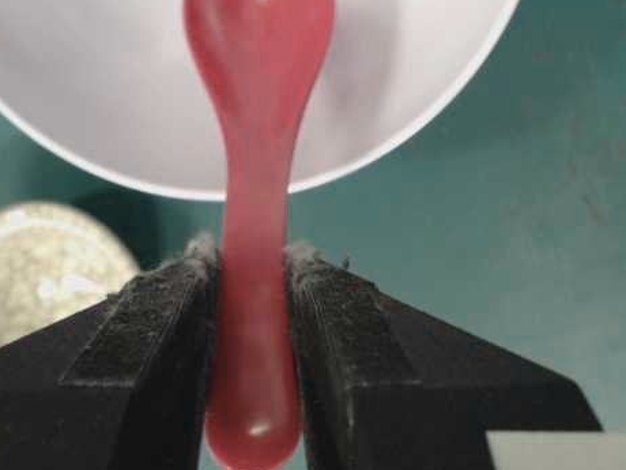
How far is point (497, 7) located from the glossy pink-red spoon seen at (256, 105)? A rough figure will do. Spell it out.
Three inches.
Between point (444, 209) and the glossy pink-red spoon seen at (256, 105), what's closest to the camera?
The glossy pink-red spoon seen at (256, 105).
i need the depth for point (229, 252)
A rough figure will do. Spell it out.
Seven inches.
